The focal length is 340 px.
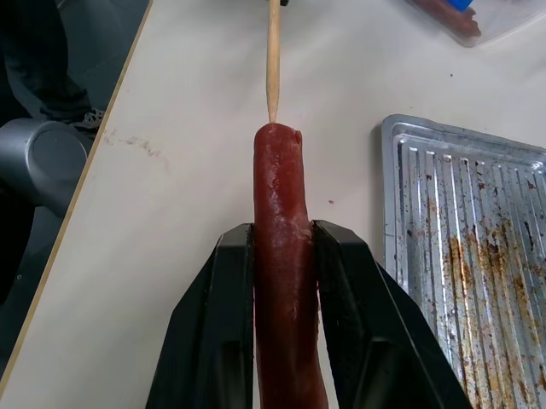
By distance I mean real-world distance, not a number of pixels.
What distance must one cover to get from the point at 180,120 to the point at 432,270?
0.193 metres

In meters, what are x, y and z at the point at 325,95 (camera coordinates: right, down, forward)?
(0.044, -0.084, 0.258)

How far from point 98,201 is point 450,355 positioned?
219 millimetres

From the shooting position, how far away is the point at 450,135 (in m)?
0.235

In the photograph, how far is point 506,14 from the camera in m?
0.301

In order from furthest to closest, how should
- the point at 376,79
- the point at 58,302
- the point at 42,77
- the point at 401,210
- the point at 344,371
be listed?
the point at 42,77
the point at 376,79
the point at 401,210
the point at 58,302
the point at 344,371

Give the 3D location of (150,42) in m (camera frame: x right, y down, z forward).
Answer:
(-0.094, -0.129, 0.267)

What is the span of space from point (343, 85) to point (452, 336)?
189 millimetres

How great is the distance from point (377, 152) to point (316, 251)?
0.550 ft

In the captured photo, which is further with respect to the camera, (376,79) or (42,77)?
(42,77)

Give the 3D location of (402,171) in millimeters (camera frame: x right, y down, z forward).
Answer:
(90, -22, 225)

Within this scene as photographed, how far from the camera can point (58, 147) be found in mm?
357

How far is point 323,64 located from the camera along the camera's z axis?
27.2cm

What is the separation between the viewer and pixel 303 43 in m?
0.280

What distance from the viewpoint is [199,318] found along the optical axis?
0.207 feet

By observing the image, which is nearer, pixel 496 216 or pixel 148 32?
pixel 496 216

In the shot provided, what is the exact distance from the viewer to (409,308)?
65 mm

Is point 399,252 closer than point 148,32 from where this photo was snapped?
Yes

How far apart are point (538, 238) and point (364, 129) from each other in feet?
0.437

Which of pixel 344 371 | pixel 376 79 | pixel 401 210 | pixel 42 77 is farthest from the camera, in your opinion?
pixel 42 77

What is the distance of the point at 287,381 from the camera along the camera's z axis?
7.9cm

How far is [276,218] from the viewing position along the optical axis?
0.092m

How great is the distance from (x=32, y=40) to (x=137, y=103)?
0.836m
